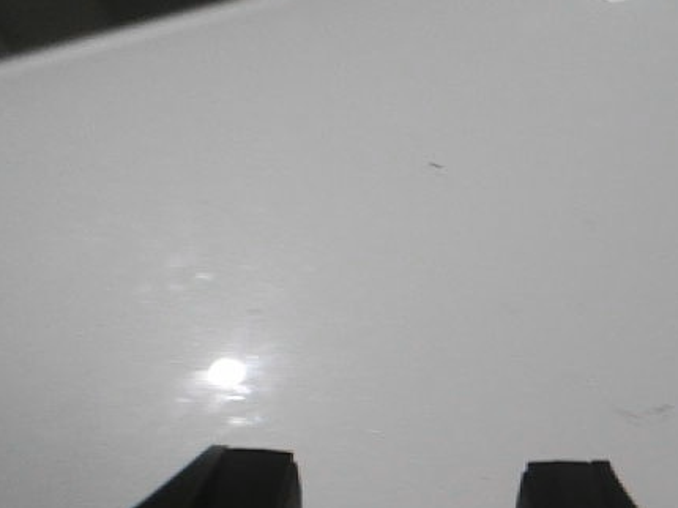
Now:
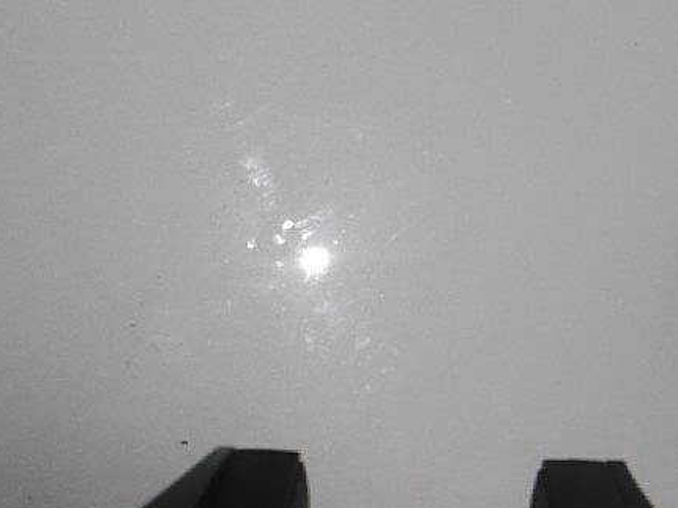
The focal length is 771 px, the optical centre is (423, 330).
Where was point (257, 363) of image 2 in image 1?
out of view
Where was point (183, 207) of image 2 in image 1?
out of view
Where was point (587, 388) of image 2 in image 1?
out of view
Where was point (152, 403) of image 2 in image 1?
out of view
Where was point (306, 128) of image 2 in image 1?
out of view
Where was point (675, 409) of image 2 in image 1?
out of view
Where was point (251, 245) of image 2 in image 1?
out of view
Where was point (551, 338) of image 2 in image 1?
out of view
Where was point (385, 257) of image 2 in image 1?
out of view
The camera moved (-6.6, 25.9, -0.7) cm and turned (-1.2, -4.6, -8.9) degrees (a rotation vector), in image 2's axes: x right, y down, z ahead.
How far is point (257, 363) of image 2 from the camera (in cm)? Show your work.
In image 1: out of view, so can't triangulate
Depth ≈ 39.2 cm
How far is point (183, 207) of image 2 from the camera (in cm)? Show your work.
In image 1: out of view, so can't triangulate
Depth ≈ 42.9 cm
